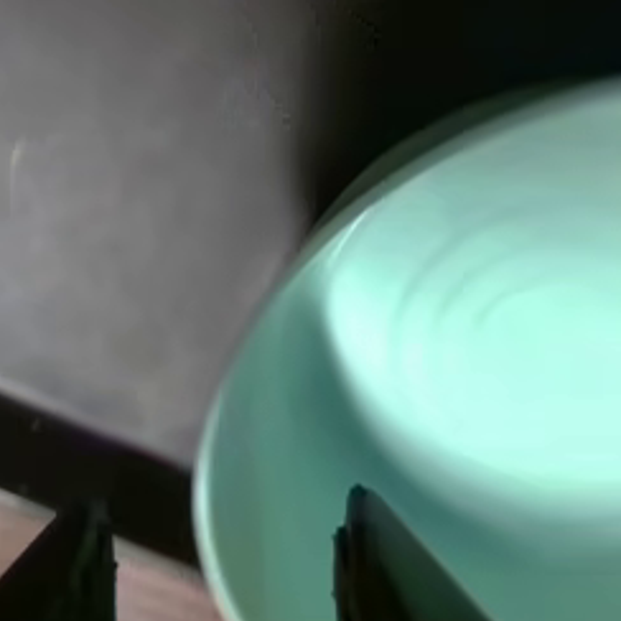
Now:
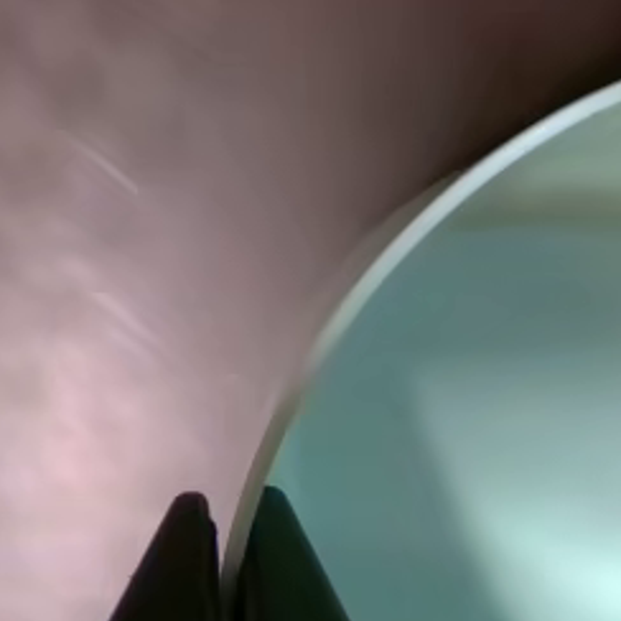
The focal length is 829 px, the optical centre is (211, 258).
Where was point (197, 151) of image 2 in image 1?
out of view
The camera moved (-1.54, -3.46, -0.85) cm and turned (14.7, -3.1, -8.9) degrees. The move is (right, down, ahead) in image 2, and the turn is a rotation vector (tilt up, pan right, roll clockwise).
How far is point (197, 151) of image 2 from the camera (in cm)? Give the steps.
Same point in image 1: out of view, so can't triangulate
Depth ≈ 14.4 cm
